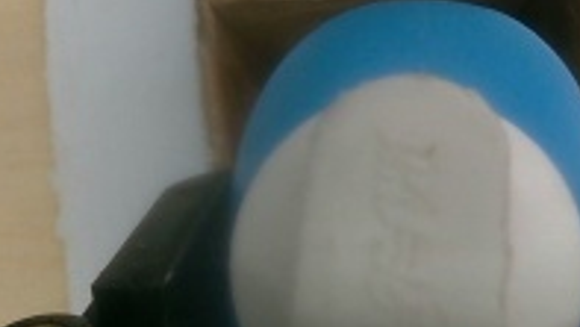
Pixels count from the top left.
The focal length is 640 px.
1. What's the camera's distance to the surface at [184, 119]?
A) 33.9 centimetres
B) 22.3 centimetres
A) 33.9 centimetres
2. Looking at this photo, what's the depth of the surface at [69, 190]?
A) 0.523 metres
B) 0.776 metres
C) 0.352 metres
C) 0.352 metres
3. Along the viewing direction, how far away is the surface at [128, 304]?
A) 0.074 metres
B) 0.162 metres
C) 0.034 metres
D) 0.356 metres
A) 0.074 metres
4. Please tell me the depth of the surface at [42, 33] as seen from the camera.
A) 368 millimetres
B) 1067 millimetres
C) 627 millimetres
A) 368 millimetres
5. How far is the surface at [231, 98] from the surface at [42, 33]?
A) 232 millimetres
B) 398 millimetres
A) 232 millimetres
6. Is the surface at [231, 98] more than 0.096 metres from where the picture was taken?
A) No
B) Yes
B) Yes
